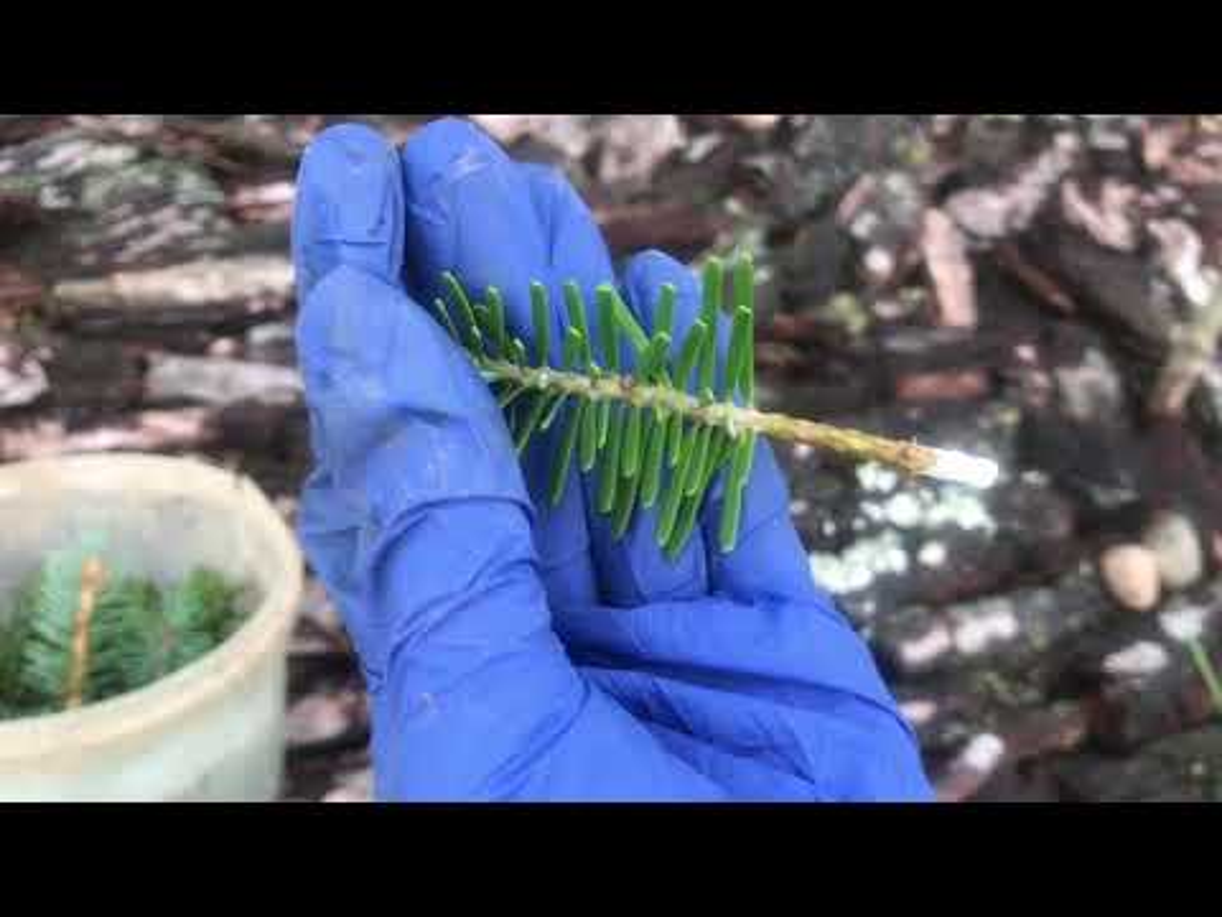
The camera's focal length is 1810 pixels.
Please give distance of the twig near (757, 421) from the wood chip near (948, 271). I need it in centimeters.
Looks like 24.5 centimeters.
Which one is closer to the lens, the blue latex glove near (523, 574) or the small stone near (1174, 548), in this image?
The blue latex glove is closest.
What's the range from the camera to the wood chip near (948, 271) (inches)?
22.2 inches, roughly.
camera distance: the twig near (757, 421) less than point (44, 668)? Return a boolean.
True
